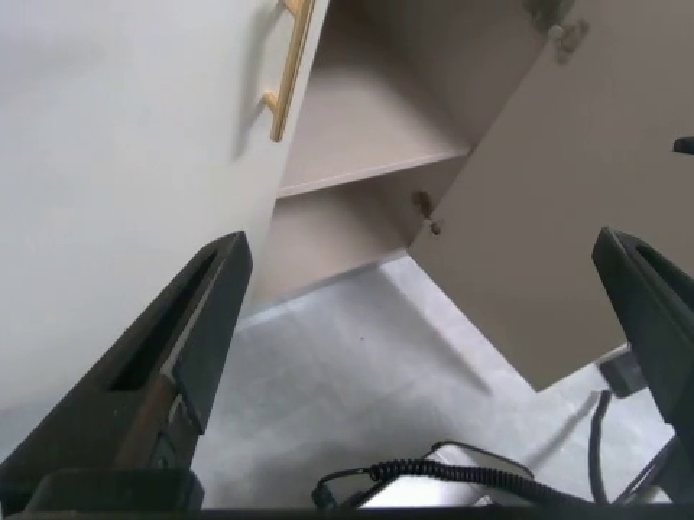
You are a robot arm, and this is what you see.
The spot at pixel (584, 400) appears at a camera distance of 112.7 centimetres.
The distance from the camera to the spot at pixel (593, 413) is 110.7 centimetres.
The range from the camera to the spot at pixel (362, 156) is 71.6 centimetres.
